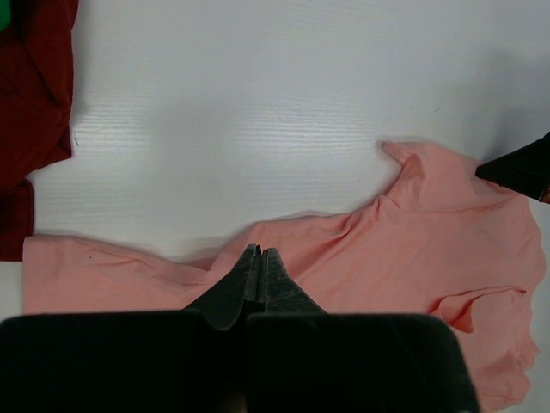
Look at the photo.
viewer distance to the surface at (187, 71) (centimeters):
28.9
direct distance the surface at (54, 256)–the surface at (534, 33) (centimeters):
56.4
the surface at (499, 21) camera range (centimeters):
37.6
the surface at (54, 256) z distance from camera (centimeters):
28.5
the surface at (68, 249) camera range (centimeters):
28.8
